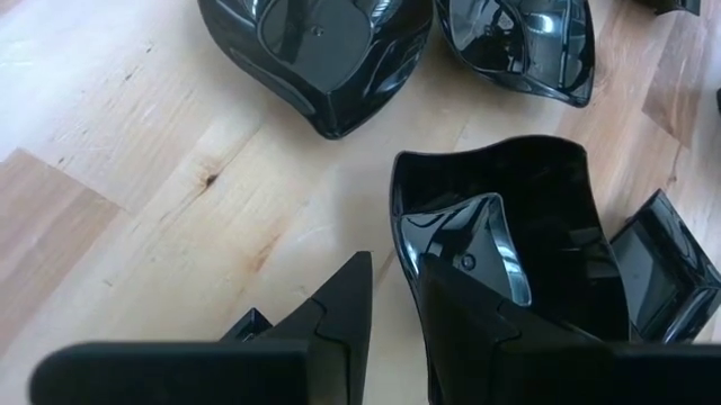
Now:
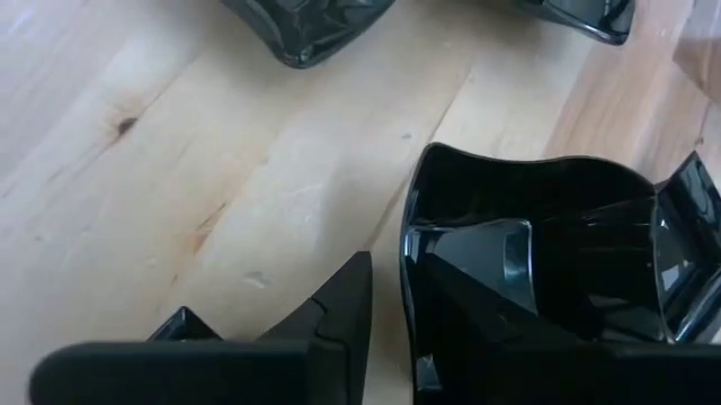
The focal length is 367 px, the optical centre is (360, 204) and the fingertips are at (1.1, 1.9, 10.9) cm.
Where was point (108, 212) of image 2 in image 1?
[198, 241]
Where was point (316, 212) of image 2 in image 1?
[344, 240]
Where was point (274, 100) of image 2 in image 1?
[313, 160]
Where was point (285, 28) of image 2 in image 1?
[322, 109]
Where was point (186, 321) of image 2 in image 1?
[254, 319]
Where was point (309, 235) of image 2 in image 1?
[339, 258]
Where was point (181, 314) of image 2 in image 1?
[251, 314]
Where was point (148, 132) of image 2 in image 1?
[225, 184]
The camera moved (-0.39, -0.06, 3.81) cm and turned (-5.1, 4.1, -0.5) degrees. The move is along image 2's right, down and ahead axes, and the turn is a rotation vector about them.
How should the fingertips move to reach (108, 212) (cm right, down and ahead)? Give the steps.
Same point in image 1: (198, 241)
Lens distortion: small
Without the rotation = (198, 241) rotated by (5.1, -4.1, 0.5) degrees = (166, 207)
Parallax in x = 166 - 108 = 58 px
Pixels from centre = 166 - 360 = -194 px
Depth = (focal length * move right - pixels from centre * move ahead) / parallax = (367 * (-0.39) - (-194) * 3.81) / 58 = (-143.13 - (-739.14)) / 58 = 596.01 / 58 = 10.3 cm
Right of the camera = (x - centre x) * depth / focal length = (108 - 360) * 10.3 / 367 = -7.1 cm
Down from the camera = (y - centre y) * depth / focal length = (212 - 204) * 10.3 / 367 = 0.2 cm
Offset = (right, down, depth) - fingertips = (-7.1, 0.2, 10.3) - (1.1, 1.9, 10.9) = (-8.2, -1.7, -0.6) cm
Between the fingers? no
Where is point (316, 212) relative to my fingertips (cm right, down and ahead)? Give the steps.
Same point in image 1: (344, 240)
Lens distortion: small
Without the rotation = (344, 240) rotated by (5.1, -4.1, 0.5) degrees = (318, 207)
Parallax in y = 207 - 212 = -5 px, too small to triangulate
Depth by eye ~ 11.8 cm
Right of the camera = (x - centre x) * depth / focal length = (316 - 360) * 11.8 / 367 = -1.4 cm
Down from the camera = (y - centre y) * depth / focal length = (212 - 204) * 11.8 / 367 = 0.3 cm
Offset = (right, down, depth) - fingertips = (-1.4, 0.3, 11.8) - (1.1, 1.9, 10.9) = (-2.5, -1.6, 0.9) cm
Between the fingers? maybe
